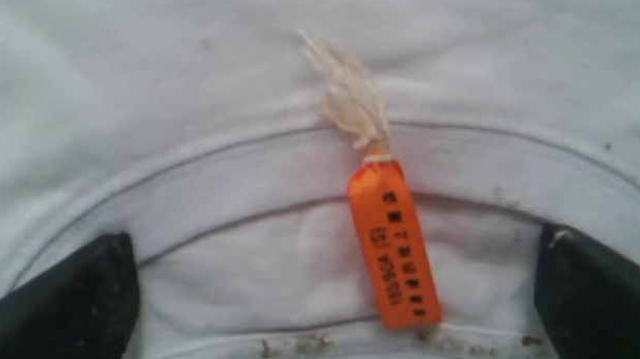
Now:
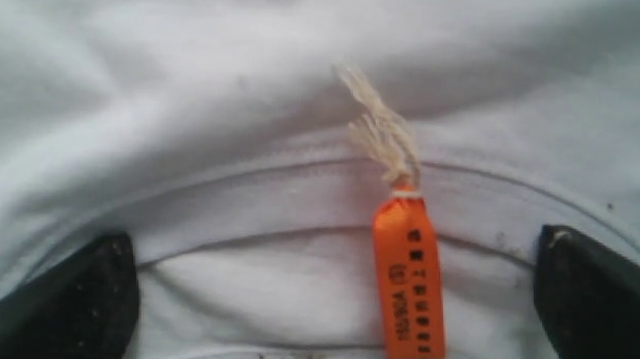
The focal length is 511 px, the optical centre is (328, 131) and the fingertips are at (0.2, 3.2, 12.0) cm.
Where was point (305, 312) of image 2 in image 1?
[304, 291]
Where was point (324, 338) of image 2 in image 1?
[324, 316]
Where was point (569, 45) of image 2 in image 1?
out of view
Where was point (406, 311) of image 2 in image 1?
[394, 275]
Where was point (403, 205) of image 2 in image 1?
[375, 169]
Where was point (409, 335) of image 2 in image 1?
[402, 299]
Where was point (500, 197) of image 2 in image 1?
[492, 150]
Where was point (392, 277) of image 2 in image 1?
[374, 241]
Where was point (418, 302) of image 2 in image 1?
[405, 264]
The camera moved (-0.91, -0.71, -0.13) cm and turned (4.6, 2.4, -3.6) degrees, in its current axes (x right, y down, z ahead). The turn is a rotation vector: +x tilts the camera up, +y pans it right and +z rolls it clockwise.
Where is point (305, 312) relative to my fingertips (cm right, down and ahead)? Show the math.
Same point in image 1: (304, 291)
Lens distortion: small
Corrected for the turn = (304, 291) rotated by (-4.6, -2.4, 3.6) degrees = (270, 335)
Disparity in x = 270 - 305 = -35 px
Pixels from centre = 270 - 328 = -58 px
Depth = (focal length · move right - pixels from centre · move ahead) / disparity = (511 · (-0.91) - (-58) · (-0.13)) / (-35) = (-465.01 - 7.54) / (-35) = -472.55 / (-35) = 13.5 cm
Right of the camera = (x - centre x) · depth / focal length = (305 - 328) · 13.5 / 511 = -0.6 cm
Down from the camera = (y - centre y) · depth / focal length = (312 - 131) · 13.5 / 511 = 4.8 cm
From the fingertips = (right, down, depth) - fingertips = (-0.6, 4.8, 13.5) - (0.2, 3.2, 12.0) = (-0.8, 1.6, 1.5) cm
Is that point where the fingertips would close? no
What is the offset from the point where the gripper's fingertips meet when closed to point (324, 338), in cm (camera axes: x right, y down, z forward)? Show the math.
Same point in image 1: (324, 316)
Lens distortion: small
Corrected for the turn = (324, 316) rotated by (-4.6, -2.4, 3.6) degrees = (289, 363)
Disparity in x = 289 - 324 = -35 px
Pixels from centre = 289 - 328 = -39 px
Depth = (focal length · move right - pixels from centre · move ahead) / disparity = (511 · (-0.91) - (-39) · (-0.13)) / (-35) = (-465.01 - 5.07) / (-35) = -470.08 / (-35) = 13.4 cm
Right of the camera = (x - centre x) · depth / focal length = (324 - 328) · 13.4 / 511 = -0.1 cm
Down from the camera = (y - centre y) · depth / focal length = (338 - 131) · 13.4 / 511 = 5.4 cm
From the fingertips = (right, down, depth) - fingertips = (-0.1, 5.4, 13.4) - (0.2, 3.2, 12.0) = (-0.3, 2.2, 1.4) cm
Is that point where the fingertips would close? no
